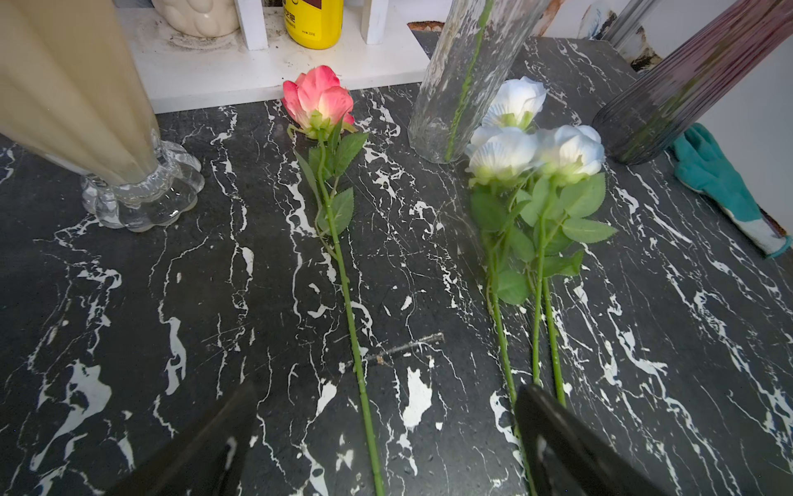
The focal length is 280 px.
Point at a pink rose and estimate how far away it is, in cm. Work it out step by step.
Location: (321, 97)
Endpoints: (289, 114), (348, 90)
Apparent span = sqrt((348 - 289)^2 + (114 - 90)^2) = 64 px
True span: about 7.0 cm
Depth = focal length * true span / apparent span = 280 * 7.0 / 64 = 30.6 cm
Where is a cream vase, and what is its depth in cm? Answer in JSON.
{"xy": [74, 94], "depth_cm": 14.5}
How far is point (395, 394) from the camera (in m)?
0.228
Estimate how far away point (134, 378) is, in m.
0.198
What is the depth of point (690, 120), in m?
0.365
